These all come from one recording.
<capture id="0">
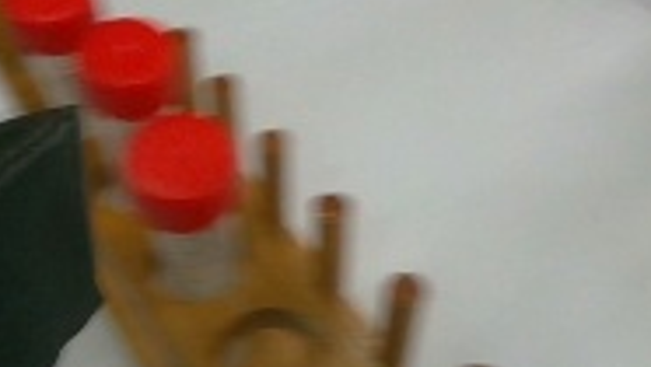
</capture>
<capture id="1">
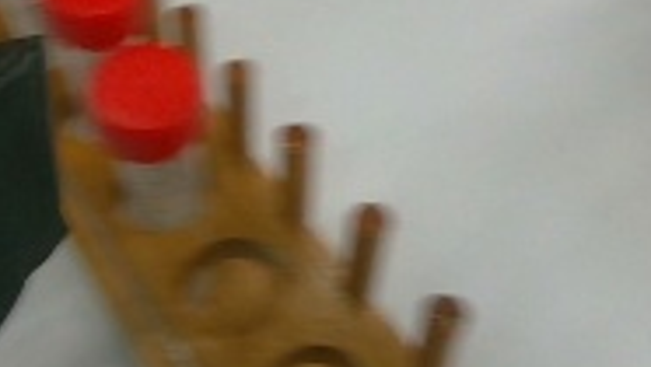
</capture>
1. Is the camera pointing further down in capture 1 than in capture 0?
yes
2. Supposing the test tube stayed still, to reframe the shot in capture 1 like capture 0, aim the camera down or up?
up
